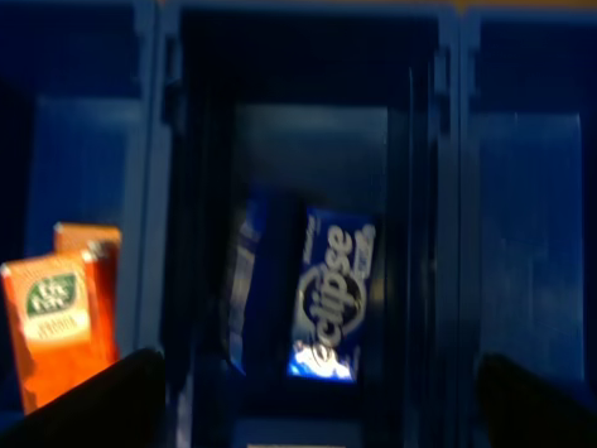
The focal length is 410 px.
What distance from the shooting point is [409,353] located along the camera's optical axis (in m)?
0.16

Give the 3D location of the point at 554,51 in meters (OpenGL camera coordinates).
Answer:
(0.098, 0.066, -0.152)

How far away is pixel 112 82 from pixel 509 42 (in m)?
0.17

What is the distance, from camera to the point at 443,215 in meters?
0.13

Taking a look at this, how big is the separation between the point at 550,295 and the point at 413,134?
0.12 meters

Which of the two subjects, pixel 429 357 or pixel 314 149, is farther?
pixel 314 149

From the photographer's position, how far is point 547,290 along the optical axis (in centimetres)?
20.3

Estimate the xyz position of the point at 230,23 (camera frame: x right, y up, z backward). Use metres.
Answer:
(-0.024, 0.071, -0.149)

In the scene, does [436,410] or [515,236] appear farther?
[515,236]

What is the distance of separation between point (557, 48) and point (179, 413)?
196 millimetres

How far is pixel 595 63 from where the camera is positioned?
0.517 ft

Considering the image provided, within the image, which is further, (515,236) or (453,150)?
(515,236)

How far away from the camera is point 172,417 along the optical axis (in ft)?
0.48

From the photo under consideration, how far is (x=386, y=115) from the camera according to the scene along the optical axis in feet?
0.70

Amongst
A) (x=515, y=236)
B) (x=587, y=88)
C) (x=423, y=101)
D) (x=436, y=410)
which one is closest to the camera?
(x=436, y=410)

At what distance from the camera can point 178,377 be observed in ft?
0.49

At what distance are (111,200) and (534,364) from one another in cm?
22.9

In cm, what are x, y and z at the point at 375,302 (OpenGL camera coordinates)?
(3.7, -3.7, -19.5)

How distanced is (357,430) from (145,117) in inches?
5.91

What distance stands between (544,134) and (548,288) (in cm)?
8.1

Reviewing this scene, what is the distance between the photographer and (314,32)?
0.493 feet

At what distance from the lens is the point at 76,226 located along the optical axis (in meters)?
0.19

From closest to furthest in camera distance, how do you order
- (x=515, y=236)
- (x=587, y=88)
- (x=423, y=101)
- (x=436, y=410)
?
(x=436, y=410), (x=423, y=101), (x=587, y=88), (x=515, y=236)
